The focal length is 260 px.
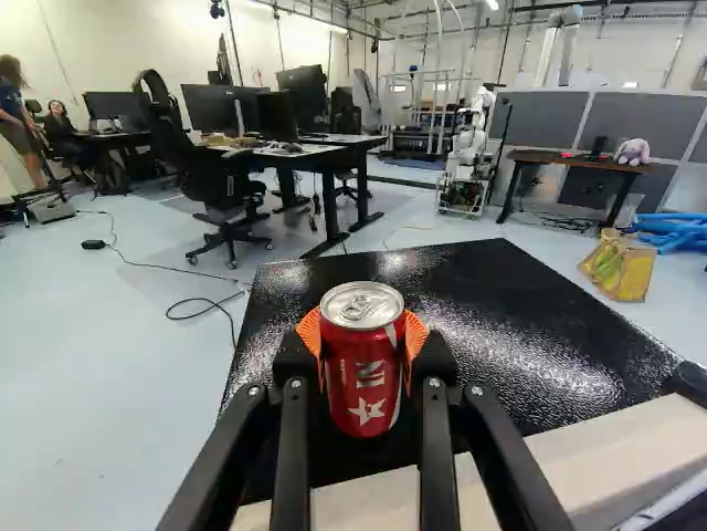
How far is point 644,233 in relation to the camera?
2.403 m

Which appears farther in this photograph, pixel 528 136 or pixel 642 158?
pixel 528 136

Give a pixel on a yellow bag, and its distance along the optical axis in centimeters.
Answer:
[621,267], 162.7 centimeters

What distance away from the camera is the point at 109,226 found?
2.736 metres

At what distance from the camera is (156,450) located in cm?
93.3

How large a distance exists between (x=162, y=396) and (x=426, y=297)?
1295 mm

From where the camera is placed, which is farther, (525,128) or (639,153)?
(525,128)

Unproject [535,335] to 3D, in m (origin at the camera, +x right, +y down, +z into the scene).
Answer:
(0.201, 0.070, 0.309)

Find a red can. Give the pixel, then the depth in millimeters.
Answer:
(362, 382), 171 millimeters

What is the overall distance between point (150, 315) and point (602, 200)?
3.971m

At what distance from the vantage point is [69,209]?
3014 millimetres

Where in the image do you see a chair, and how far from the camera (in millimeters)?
[214,181], 1671 millimeters

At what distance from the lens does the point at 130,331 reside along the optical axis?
1442 millimetres

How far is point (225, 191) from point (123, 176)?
3.589 m

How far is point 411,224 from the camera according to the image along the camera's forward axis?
2.790m

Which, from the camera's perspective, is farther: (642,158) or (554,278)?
(642,158)

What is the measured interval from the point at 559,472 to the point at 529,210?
11.544 feet

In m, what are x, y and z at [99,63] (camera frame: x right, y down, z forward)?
(-3.925, -3.161, 3.711)

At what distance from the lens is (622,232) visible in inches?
96.31

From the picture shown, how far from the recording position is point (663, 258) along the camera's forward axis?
7.088 ft
